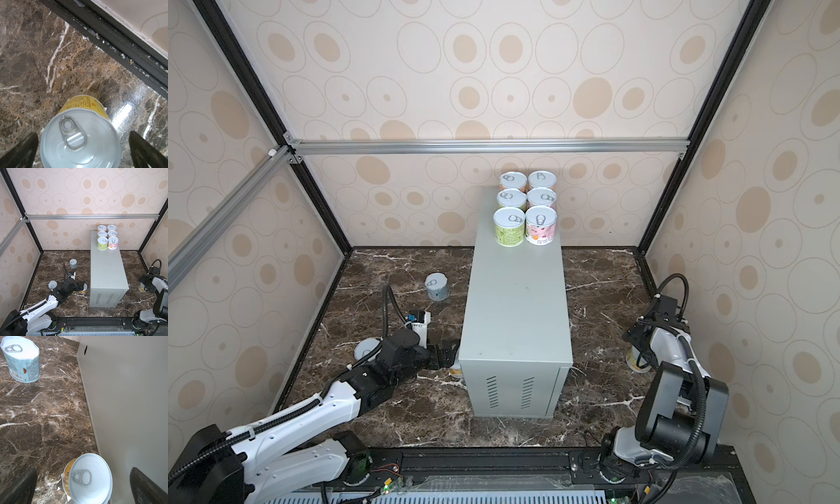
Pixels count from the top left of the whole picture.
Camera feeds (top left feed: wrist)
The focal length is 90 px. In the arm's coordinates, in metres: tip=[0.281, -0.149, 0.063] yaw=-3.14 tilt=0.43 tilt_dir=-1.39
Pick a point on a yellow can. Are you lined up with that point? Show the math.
Yellow can: at (79, 145)
Where the gripper would land: (82, 137)
Offset right in the image ≈ -0.002 m
Offset up in the image ≈ -0.006 m
Image right, in the arm's axes = (cos(yaw), sin(yaw)) = (cos(-3.14), sin(-3.14)) = (-1.000, -0.002)
Image up, in the arm's axes = (-sin(yaw), cos(yaw)) = (0.002, -1.000)
Move = offset right · image right + offset up · image up = -0.002 · (-1.000, -0.002) + (-0.006) · (0.002, -1.000) = (0.002, 0.006) m
New position = tip + move = (0.281, -0.149) + (0.002, 0.006) = (0.283, -0.143) m
Distance to move = √(0.002² + 0.006²) = 0.006 m
Lined up (within 0.02 m)? 0.006 < 0.02, so yes
